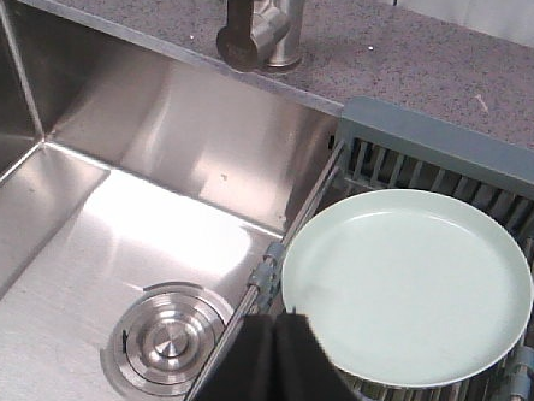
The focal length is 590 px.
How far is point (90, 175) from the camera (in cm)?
70.8
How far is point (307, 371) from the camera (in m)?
0.09
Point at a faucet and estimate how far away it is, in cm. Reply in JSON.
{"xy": [266, 11], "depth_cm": 49.0}
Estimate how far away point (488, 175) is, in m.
0.48
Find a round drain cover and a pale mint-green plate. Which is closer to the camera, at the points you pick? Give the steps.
Round drain cover: at (168, 341), depth ≈ 58.5 cm
Pale mint-green plate: at (407, 284), depth ≈ 46.0 cm
Compare the depths: 46.0 < 58.5
Closer to the camera: pale mint-green plate
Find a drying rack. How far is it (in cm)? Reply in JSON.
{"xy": [457, 154], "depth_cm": 48.6}
